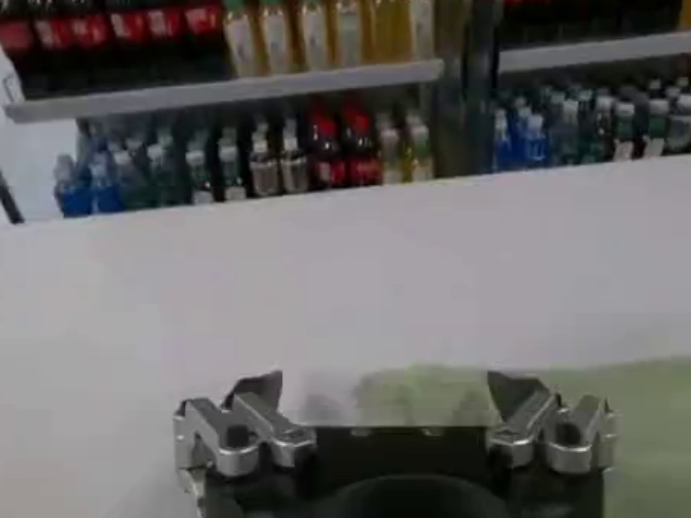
The range from the camera to the point at 192,96 is 102 cm.
Comparing the point at 107,327 and the point at 66,146, the smaller distance from the camera belongs to the point at 107,327.
Of the two, the point at 608,383 and the point at 626,205, the one nearest the camera is the point at 608,383.
Measured in 3D, the distance from the point at 66,146 to the point at 626,205 is 153 cm.
From the lens, the point at 380,40 is about 103 cm away.
The picture puts the point at 582,192 at a depth of 37 cm.
Between the point at 380,40 and the point at 192,96, the distance is 40 cm.
